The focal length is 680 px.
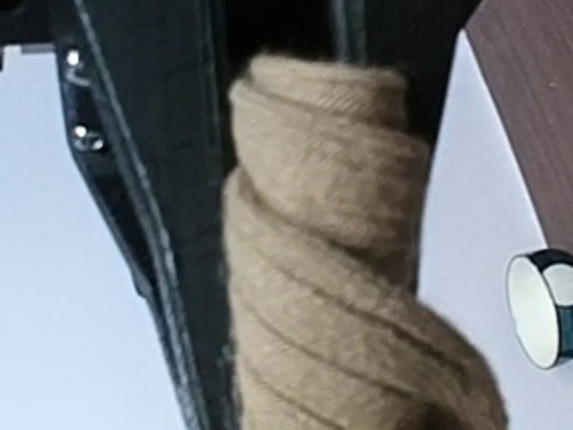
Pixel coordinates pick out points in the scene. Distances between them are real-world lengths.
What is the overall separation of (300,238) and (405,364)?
0.017m

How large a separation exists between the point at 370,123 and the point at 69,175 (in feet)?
2.479

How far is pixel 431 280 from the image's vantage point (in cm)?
71.4

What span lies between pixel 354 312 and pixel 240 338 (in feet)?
0.045

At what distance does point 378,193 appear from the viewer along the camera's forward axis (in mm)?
67

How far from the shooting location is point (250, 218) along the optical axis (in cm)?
7.0

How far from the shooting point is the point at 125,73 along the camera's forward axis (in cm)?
7.7

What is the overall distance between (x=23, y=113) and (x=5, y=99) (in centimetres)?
3.4

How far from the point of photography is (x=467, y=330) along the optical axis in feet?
2.272

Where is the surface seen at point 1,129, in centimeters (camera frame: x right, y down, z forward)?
(-36.2, -10.5, 80.3)

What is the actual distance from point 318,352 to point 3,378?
736mm

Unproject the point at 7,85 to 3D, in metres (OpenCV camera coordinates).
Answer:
(-0.364, -0.165, 0.818)

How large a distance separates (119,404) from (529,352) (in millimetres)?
425

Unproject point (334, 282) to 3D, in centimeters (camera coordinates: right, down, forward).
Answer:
(0.5, 0.7, 6.6)

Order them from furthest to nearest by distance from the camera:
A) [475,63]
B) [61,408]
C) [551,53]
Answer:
[475,63], [61,408], [551,53]

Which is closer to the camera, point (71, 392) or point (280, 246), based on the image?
point (280, 246)

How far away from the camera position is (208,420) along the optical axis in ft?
0.259

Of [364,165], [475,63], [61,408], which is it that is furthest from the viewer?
[475,63]

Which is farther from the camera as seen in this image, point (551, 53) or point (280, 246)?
point (551, 53)

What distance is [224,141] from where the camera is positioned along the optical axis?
0.259ft

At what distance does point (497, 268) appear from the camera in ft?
2.327

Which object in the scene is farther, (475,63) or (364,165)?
(475,63)

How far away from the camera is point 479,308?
69.8 centimetres
